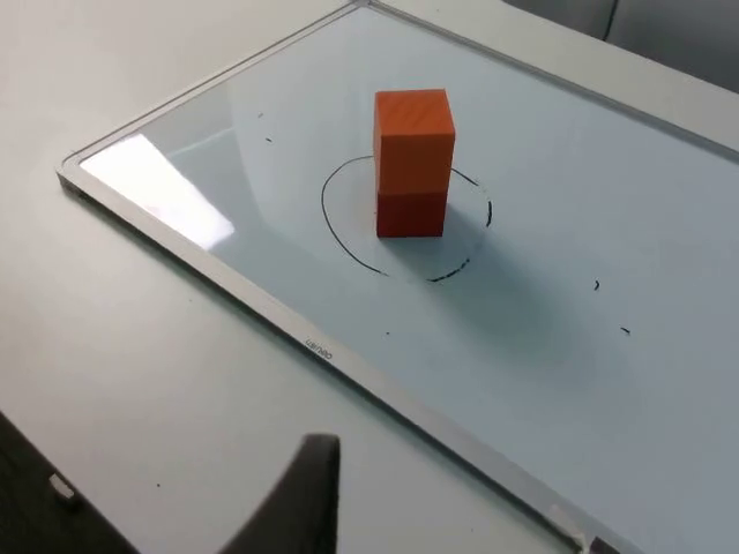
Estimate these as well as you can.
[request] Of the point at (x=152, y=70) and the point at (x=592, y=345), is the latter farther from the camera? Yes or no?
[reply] no
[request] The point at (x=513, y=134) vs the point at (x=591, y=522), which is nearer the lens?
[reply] point at (x=591, y=522)
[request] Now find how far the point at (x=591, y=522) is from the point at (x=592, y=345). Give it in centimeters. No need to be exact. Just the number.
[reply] 12
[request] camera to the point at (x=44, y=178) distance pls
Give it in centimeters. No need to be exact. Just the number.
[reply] 58
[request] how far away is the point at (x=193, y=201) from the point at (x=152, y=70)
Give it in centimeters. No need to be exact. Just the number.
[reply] 21
